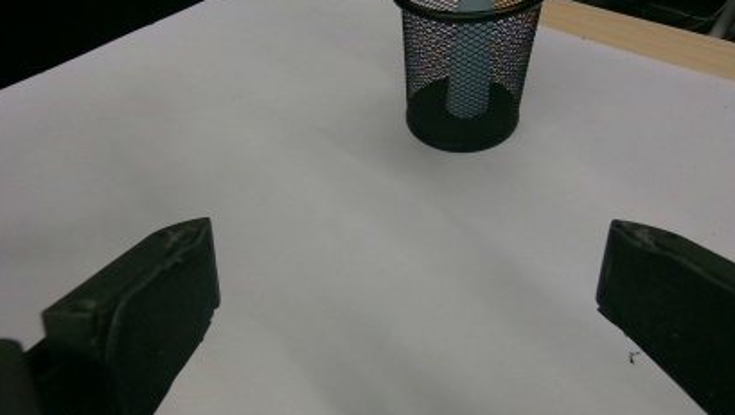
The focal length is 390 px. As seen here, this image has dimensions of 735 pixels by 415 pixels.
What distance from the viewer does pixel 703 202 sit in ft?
0.726

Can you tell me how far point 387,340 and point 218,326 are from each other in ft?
0.304

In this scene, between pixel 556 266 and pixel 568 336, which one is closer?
pixel 568 336

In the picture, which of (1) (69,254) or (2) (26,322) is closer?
(2) (26,322)

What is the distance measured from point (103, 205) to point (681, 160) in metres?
0.393

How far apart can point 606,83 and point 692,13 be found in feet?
5.016

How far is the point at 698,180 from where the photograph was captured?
231mm

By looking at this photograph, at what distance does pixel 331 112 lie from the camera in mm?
318

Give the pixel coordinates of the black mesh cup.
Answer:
[464, 67]

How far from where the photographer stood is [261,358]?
0.654 feet

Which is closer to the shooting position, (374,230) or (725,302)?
(725,302)

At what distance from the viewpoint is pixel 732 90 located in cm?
27.3

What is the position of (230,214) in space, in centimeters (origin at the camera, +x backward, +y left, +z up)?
(-26.2, 9.1, -0.5)

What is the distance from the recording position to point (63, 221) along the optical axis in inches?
10.94

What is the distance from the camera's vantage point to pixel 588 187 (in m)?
0.239

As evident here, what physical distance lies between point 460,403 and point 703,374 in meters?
0.124

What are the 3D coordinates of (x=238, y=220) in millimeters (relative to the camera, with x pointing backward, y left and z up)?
(-259, 85, -8)

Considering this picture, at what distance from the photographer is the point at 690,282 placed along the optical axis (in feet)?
0.218
